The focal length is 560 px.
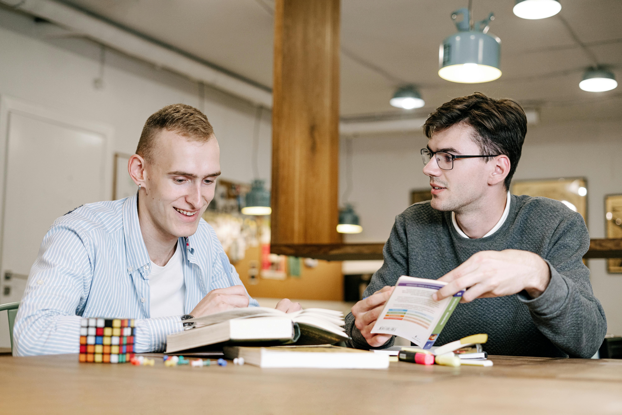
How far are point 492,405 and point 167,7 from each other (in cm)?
441

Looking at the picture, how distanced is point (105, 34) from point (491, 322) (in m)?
3.94

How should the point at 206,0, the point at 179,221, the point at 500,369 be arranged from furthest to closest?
1. the point at 206,0
2. the point at 179,221
3. the point at 500,369

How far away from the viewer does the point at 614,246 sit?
2383 mm

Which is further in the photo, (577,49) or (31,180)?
(577,49)

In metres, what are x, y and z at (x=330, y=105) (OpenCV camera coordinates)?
(0.11, -0.57, 3.09)

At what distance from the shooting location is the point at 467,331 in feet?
5.49

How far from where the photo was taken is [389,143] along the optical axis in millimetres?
8555

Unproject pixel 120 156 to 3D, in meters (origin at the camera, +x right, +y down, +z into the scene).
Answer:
(-1.75, -0.47, 5.09)

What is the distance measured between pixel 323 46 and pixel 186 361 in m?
2.40

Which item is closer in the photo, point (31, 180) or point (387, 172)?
point (31, 180)

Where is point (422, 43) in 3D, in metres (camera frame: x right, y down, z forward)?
(1.02, -1.51, 5.11)

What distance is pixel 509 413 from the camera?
670 millimetres

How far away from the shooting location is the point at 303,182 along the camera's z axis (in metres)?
3.06

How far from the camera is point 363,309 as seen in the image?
55.7 inches

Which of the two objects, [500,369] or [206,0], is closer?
[500,369]

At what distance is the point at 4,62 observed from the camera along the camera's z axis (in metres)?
4.19

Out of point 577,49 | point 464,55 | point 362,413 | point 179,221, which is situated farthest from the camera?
point 577,49

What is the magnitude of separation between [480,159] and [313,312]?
0.91 metres

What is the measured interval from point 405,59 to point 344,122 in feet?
7.57

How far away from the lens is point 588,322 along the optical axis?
1323mm

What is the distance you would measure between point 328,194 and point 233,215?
139 inches

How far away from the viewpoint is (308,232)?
10.0 ft
